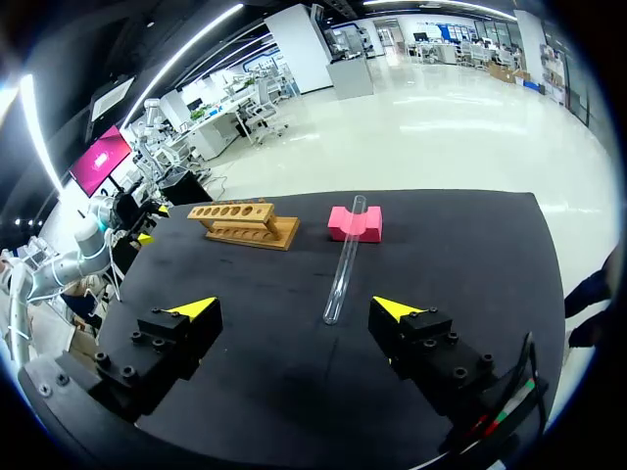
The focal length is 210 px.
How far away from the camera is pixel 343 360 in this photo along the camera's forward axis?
0.697 feet

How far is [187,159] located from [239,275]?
13.974 ft

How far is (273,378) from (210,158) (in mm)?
4130

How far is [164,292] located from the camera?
0.42 m

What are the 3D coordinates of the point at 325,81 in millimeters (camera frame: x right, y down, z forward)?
(589, -3447, 3973)

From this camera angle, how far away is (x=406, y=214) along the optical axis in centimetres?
31.5

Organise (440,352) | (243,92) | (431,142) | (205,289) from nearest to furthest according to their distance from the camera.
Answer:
1. (440,352)
2. (205,289)
3. (431,142)
4. (243,92)

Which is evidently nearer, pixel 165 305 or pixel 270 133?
pixel 165 305

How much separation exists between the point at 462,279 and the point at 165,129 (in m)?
3.78

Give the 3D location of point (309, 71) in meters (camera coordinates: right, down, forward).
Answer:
(0.196, -3.664, 3.851)

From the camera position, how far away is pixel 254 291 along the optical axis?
33.2 centimetres

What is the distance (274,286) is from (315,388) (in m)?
0.17

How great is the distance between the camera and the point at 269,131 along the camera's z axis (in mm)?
3119

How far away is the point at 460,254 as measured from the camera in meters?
0.23

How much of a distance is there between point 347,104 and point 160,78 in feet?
15.69

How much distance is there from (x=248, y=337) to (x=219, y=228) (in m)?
0.27

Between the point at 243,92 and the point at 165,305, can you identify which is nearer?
the point at 165,305

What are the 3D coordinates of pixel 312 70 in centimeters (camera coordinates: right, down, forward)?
(26.3, -367.9, 378.8)

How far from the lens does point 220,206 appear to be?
39.0 centimetres

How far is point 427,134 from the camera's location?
1755 mm

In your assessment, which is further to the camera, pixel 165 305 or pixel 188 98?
pixel 188 98

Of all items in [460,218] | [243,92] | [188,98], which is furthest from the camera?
[188,98]

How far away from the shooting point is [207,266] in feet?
1.37
